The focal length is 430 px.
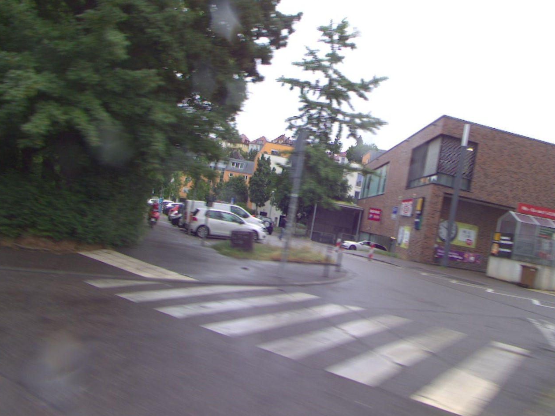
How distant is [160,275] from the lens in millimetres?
9131

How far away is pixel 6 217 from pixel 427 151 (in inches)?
1011

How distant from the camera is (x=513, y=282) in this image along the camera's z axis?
20927 mm

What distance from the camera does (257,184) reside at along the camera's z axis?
7132 centimetres

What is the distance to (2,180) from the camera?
10.2m

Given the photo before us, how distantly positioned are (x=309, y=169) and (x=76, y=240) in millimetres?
9479

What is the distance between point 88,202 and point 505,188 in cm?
2548

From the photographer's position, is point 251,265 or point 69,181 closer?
point 69,181

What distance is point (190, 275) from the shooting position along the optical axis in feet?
31.6

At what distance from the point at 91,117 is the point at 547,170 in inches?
1137

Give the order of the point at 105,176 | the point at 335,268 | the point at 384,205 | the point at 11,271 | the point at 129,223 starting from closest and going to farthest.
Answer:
1. the point at 11,271
2. the point at 105,176
3. the point at 129,223
4. the point at 335,268
5. the point at 384,205

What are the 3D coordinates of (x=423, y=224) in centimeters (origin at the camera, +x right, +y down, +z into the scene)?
(928, 104, 2678)

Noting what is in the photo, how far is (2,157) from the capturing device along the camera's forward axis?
41.0ft

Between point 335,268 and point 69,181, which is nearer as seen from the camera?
point 69,181

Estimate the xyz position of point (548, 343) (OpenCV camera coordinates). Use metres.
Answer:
(5.05, 2.45, 7.57)

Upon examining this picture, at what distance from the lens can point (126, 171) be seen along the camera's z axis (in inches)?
445

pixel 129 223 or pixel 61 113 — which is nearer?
pixel 61 113

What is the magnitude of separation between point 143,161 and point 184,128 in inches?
50.7

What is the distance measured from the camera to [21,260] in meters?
8.97

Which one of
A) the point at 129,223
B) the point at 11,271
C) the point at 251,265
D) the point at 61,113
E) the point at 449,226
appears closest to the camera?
the point at 11,271

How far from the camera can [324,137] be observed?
17.6 metres

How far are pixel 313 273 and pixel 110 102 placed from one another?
6.97 meters

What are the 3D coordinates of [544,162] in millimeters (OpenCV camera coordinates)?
(17947, -2973, 27764)
